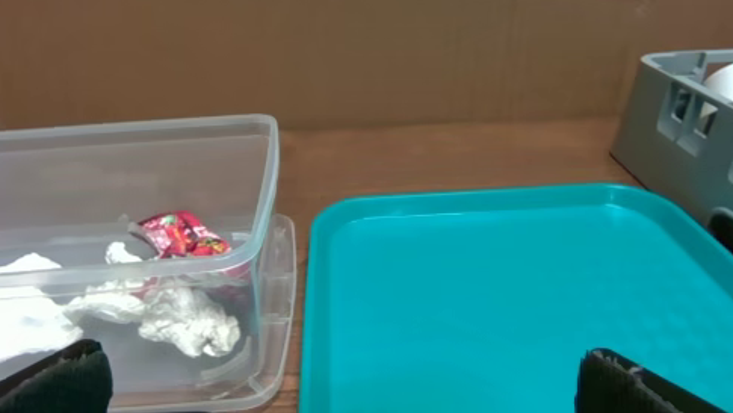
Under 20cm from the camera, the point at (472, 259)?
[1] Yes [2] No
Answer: [2]
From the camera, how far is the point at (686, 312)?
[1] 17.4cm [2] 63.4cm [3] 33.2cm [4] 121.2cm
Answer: [3]
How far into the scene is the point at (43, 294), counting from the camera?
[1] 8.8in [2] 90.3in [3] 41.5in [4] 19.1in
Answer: [1]
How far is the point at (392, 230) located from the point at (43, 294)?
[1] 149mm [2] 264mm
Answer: [2]
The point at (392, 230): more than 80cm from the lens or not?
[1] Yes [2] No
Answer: [2]
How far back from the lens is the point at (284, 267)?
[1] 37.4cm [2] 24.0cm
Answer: [1]
